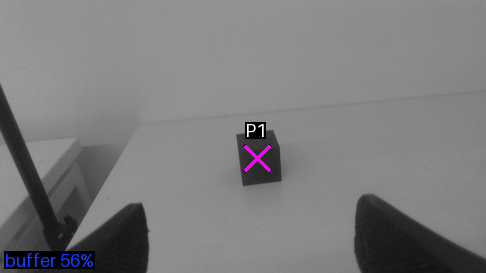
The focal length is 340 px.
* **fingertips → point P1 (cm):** 30
